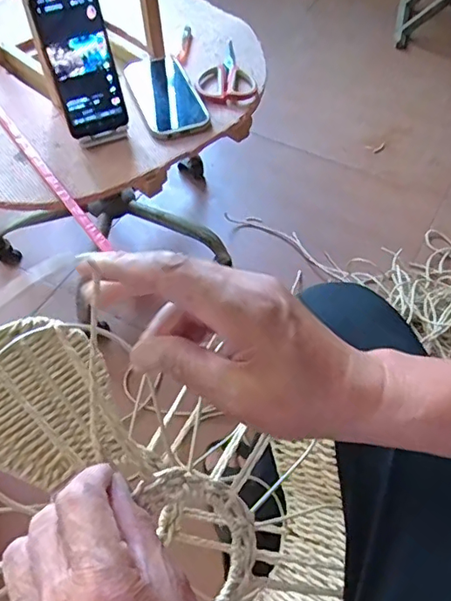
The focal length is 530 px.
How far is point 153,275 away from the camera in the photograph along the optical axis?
0.872ft

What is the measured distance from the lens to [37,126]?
0.694m

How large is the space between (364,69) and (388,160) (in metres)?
0.263

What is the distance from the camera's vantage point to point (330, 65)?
127.5 cm

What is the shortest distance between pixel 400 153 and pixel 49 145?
0.790 meters

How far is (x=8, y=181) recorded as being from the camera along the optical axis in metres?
0.638

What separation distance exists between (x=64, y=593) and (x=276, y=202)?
3.153ft

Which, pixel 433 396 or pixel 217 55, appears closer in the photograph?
pixel 433 396

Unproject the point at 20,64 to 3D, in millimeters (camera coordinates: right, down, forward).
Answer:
(-305, -352, 777)

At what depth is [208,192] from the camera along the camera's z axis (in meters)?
1.173

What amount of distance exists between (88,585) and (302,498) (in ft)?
0.997

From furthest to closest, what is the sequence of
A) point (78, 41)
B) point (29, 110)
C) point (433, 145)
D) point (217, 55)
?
point (433, 145), point (217, 55), point (29, 110), point (78, 41)

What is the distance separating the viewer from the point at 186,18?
82.3 centimetres

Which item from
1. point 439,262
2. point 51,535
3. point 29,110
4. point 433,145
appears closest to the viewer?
point 51,535

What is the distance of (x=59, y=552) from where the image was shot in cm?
26.4

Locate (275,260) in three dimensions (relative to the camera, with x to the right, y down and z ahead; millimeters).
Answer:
(99, -81, 1055)

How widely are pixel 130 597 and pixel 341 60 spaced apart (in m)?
1.285

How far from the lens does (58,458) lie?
0.421m

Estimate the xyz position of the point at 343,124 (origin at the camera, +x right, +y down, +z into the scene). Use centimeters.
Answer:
(27.6, -41.3, 122.8)

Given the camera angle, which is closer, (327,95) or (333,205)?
(333,205)

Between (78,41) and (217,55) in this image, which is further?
(217,55)

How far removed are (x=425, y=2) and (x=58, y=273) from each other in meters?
1.150

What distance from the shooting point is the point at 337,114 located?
48.49 inches
